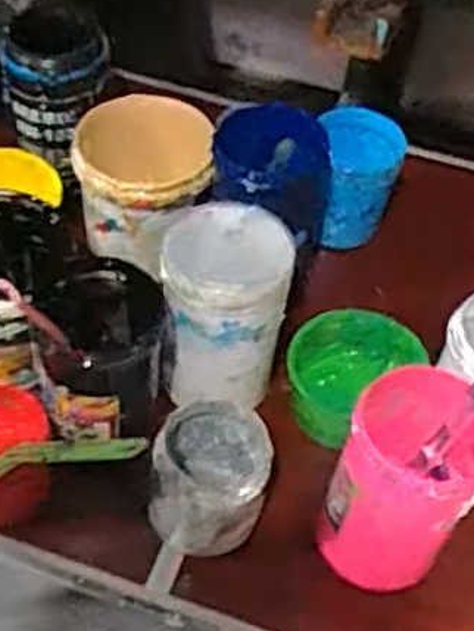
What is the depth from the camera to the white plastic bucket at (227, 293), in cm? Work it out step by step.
Edges: (232, 202), (226, 401)
Real size parallel to the image plane: about 15.6 cm
Size in the image = sqrt((232 - 226)^2 + (401 - 202)^2) = 199 px
Focal length: about 930 px
Depth = focal length * real size / size in the image = 930 * 15.6 / 199 = 72.9 cm
